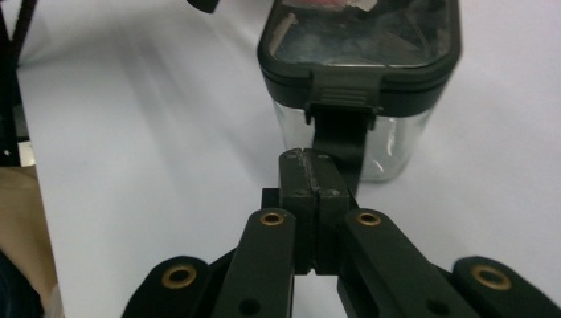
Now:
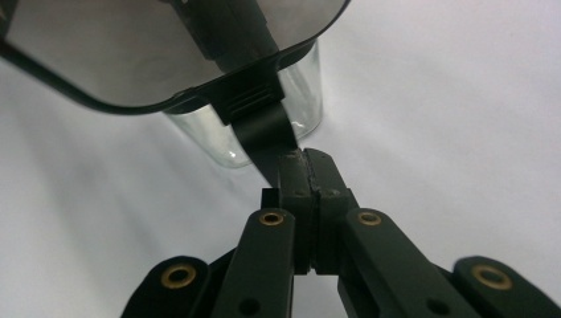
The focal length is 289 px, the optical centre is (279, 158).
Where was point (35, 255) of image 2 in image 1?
[158, 225]
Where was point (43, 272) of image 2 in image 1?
[166, 242]
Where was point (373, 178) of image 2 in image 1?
[522, 204]
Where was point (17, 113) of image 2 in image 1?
[145, 93]
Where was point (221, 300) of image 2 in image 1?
on the gripper
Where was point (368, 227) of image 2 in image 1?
on the gripper
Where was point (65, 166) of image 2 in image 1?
[191, 146]
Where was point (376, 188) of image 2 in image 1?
[526, 215]
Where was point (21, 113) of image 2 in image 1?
[149, 93]
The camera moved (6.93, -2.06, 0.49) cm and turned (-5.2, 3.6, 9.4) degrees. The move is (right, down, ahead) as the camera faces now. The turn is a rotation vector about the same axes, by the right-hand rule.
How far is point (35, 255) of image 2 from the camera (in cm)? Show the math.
Match in image 1: (158, 225)
Lens distortion: small
Without the rotation = (158, 225) rotated by (5.2, -3.6, -9.4) degrees = (149, 220)
Parallax in x = 149 − 35 = 114 px
Pixels from centre = 149 − 279 = -130 px
Depth = (focal length × move right − pixels from centre × move ahead) ÷ parallax = (289 × 6.93 − (-130) × 0.49) ÷ 114 = (2002.77 − (-63.7)) ÷ 114 = 2066.47 ÷ 114 = 18.1 cm
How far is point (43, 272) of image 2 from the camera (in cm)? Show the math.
Match in image 1: (166, 242)
Lens distortion: small
Without the rotation = (166, 242) rotated by (5.2, -3.6, -9.4) degrees = (161, 235)
Parallax in x = 161 − 43 = 118 px
Pixels from centre = 161 − 279 = -118 px
Depth = (focal length × move right − pixels from centre × move ahead) ÷ parallax = (289 × 6.93 − (-118) × 0.49) ÷ 118 = (2002.77 − (-57.82)) ÷ 118 = 2060.59 ÷ 118 = 17.5 cm
